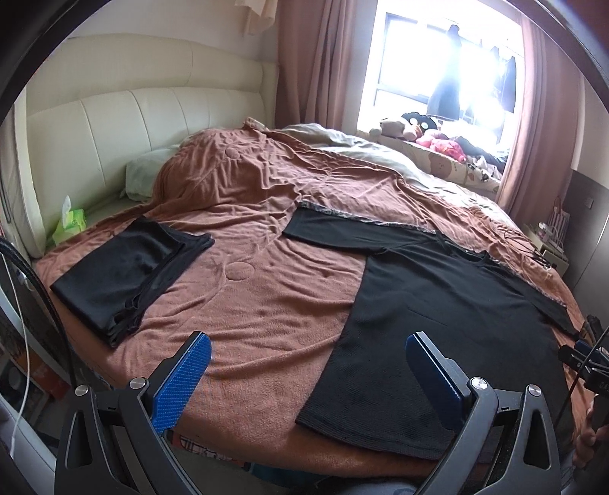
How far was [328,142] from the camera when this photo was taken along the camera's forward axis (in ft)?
3.651

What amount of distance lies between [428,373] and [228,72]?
1.441 m

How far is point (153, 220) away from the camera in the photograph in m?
0.451

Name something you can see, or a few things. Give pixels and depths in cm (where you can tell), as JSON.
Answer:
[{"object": "folded black garment", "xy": [126, 274], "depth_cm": 32.6}, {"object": "cream padded headboard", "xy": [133, 118], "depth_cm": 50.3}, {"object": "green tissue pack", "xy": [70, 225]}]

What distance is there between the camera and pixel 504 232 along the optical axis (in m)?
0.792

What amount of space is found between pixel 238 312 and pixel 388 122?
66.25 inches

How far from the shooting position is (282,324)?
12.69 inches

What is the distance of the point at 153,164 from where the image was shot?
1.770 ft

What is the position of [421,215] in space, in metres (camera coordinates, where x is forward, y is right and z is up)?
(0.711, 0.393, 0.165)

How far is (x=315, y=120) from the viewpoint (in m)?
1.431

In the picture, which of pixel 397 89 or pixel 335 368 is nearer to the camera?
pixel 335 368

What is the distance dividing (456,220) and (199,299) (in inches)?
34.30

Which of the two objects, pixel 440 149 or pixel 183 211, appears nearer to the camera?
pixel 183 211

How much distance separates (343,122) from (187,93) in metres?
1.126

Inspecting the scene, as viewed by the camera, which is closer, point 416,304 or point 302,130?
point 416,304

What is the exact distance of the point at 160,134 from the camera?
0.646 metres

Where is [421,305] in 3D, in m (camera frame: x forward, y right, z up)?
(0.381, 0.208, -0.075)

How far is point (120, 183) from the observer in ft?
1.823
